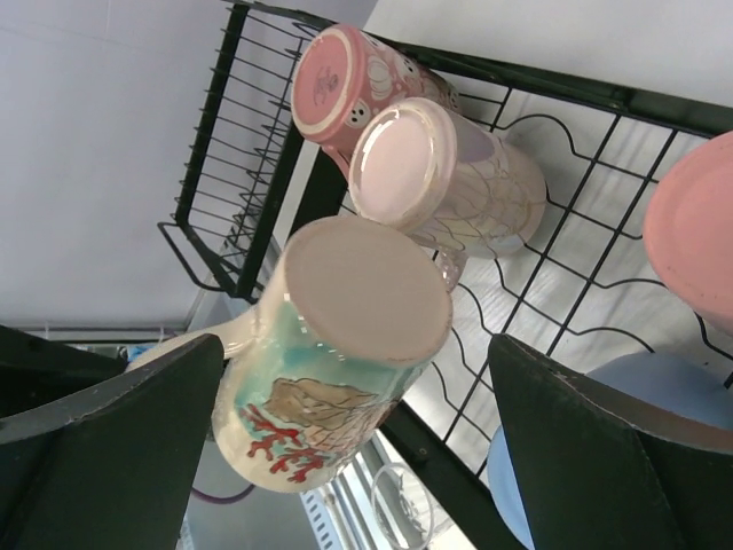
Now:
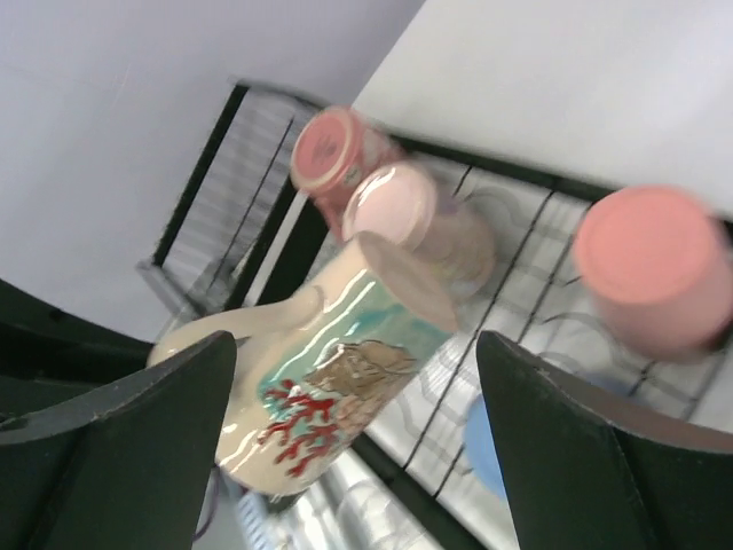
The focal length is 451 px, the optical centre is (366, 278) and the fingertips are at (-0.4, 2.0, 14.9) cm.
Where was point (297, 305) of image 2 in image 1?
[242, 329]
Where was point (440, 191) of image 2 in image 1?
[463, 131]
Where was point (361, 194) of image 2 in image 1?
[366, 142]
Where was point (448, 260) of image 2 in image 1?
[482, 215]
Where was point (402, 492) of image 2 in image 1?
[439, 472]
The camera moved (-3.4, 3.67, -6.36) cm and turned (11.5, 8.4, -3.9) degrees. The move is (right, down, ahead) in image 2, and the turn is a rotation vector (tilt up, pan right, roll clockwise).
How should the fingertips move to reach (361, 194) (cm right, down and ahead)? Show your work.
Match in image 1: (366, 142)
Lens distortion: small
Without the rotation = (366, 142) rotated by (-11.5, -8.4, 3.9) degrees = (307, 234)
Parallax in x = 307 - 361 = -54 px
Pixels from centre = 307 - 366 = -59 px
Depth = (focal length × move right - pixels from centre × move ahead) / parallax = (451 × (-3.4) - (-59) × (-6.36)) / (-54) = (-1533.4 - 375.24) / (-54) = -1908.64 / (-54) = 35.3 cm
Right of the camera = (x - centre x) × depth / focal length = (361 - 366) × 35.3 / 451 = -0.4 cm
Down from the camera = (y - centre y) × depth / focal length = (194 - 278) × 35.3 / 451 = -6.6 cm
Offset = (right, down, depth) - fingertips = (-0.4, -6.6, 35.3) - (-0.4, 2.0, 14.9) = (0.0, -8.6, 20.4) cm
Between the fingers? no
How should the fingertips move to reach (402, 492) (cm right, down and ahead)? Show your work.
Match in image 1: (439, 472)
Lens distortion: small
Without the rotation = (439, 472) rotated by (-11.5, -8.4, 3.9) degrees = (359, 591)
Parallax in y = 591 - 492 = 99 px
Pixels from centre = 591 - 278 = 313 px
Depth = (focal length × move down - pixels from centre × move ahead) / parallax = (451 × 3.67 - 313 × (-6.36)) / 99 = (1655.17 - (-1990.68)) / 99 = 3645.85 / 99 = 36.8 cm
Right of the camera = (x - centre x) × depth / focal length = (402 - 366) × 36.8 / 451 = 2.9 cm
Down from the camera = (y - centre y) × depth / focal length = (492 - 278) × 36.8 / 451 = 17.5 cm
Offset = (right, down, depth) - fingertips = (2.9, 17.5, 36.8) - (-0.4, 2.0, 14.9) = (3.3, 15.5, 21.9) cm
Between the fingers? no
